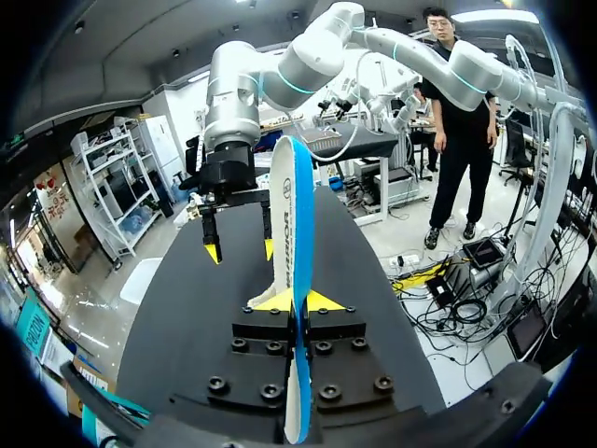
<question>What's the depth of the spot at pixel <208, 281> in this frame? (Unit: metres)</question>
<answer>approx. 0.472 metres</answer>
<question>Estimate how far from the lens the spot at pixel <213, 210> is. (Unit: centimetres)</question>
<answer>approx. 30.1 centimetres</answer>
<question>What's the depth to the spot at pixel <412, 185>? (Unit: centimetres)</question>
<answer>approx. 169.6 centimetres</answer>
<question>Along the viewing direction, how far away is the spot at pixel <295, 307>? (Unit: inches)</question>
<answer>approx. 4.2 inches</answer>
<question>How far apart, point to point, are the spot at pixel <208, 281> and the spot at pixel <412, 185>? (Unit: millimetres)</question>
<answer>approx. 1891 millimetres</answer>
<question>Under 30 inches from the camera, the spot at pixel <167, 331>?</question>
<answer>yes</answer>
